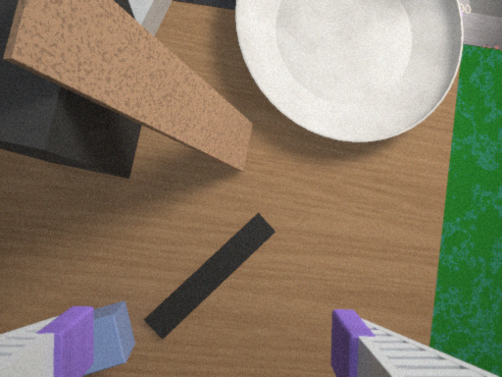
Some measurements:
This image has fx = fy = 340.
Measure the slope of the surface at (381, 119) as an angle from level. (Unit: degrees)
Roughly 19°
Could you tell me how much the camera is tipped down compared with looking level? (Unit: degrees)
Roughly 82°
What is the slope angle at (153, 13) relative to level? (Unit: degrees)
Roughly 89°
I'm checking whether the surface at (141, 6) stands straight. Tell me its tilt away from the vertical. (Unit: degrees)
Roughly 90°
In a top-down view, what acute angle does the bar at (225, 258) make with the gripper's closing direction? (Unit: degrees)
Roughly 43°
